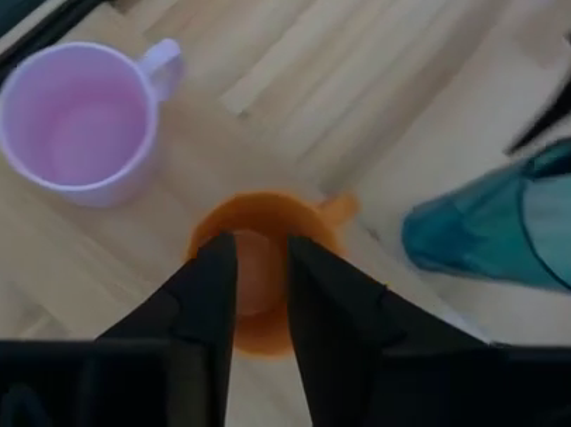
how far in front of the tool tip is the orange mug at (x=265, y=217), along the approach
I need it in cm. 15.8 centimetres
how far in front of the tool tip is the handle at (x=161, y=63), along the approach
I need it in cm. 18.3 centimetres
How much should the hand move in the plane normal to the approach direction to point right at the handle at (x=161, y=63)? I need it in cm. left: 4.8 centimetres, up: 2.7 centimetres
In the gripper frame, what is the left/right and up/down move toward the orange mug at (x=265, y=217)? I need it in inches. right: 0.6 inches, down: 2.5 inches
